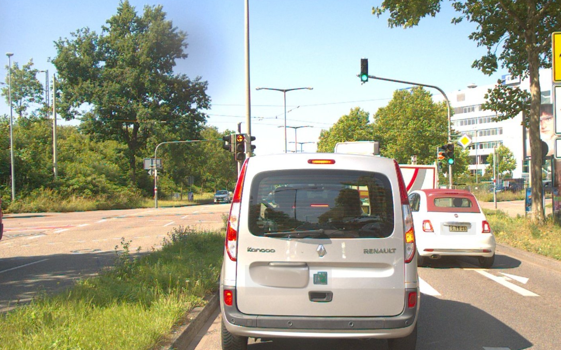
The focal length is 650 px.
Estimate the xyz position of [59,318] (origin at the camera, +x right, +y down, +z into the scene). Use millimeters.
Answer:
(-2083, 1291, 6144)

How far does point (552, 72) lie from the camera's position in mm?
15066

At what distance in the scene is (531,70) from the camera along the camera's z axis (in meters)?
18.8

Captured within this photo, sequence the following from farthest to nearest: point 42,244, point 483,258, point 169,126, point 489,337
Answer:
point 169,126 → point 42,244 → point 483,258 → point 489,337

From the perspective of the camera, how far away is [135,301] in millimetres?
7144

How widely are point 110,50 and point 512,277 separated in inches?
2615

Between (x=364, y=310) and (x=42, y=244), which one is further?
(x=42, y=244)

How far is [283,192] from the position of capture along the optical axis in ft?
23.4

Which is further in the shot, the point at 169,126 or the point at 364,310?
the point at 169,126

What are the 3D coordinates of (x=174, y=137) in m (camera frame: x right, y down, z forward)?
(-11.10, -3.78, 68.50)

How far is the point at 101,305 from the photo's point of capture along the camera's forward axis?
23.3 feet

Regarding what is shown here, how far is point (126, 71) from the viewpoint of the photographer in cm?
7035

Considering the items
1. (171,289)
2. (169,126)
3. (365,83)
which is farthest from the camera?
(169,126)

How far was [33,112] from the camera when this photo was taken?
2215 inches

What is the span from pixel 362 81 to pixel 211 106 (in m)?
52.9

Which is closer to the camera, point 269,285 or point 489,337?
point 269,285

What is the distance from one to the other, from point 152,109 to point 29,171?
23182 millimetres

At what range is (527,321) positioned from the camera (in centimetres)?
738

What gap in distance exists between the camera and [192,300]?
747cm

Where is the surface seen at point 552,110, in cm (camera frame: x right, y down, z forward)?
(653, -148, 1529)

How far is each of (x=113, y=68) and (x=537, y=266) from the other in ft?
223

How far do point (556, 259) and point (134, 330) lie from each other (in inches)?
384

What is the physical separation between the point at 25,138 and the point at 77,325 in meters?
53.6
